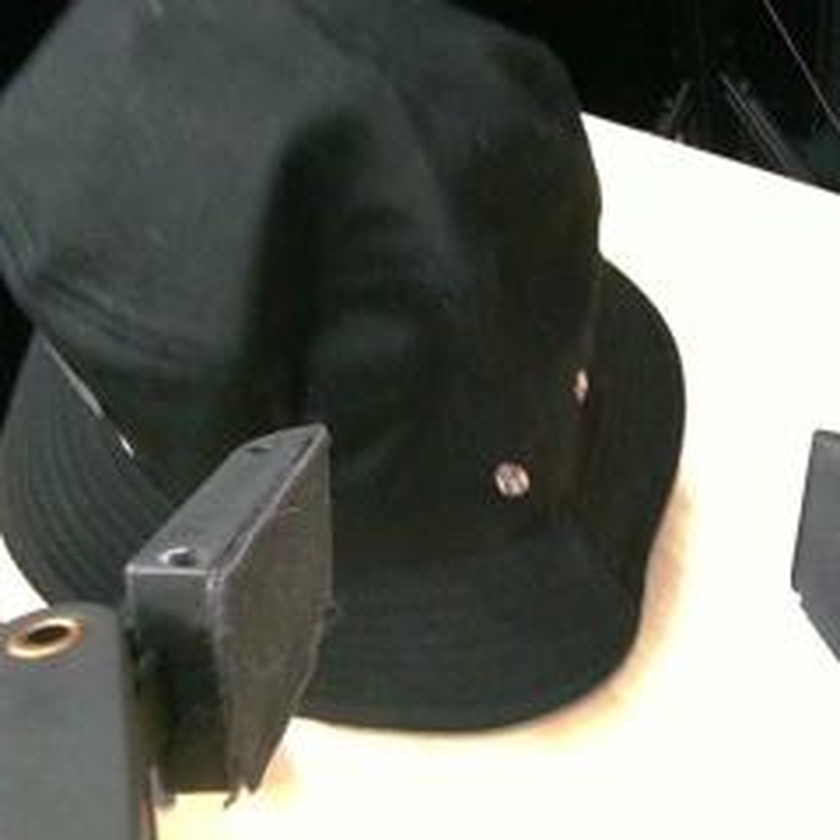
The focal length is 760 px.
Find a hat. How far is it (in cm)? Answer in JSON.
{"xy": [292, 180], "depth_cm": 16.2}
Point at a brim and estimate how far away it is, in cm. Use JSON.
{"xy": [467, 645], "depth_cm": 24.2}
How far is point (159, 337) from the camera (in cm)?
17.0
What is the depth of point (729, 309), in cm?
41.5
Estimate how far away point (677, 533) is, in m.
0.332
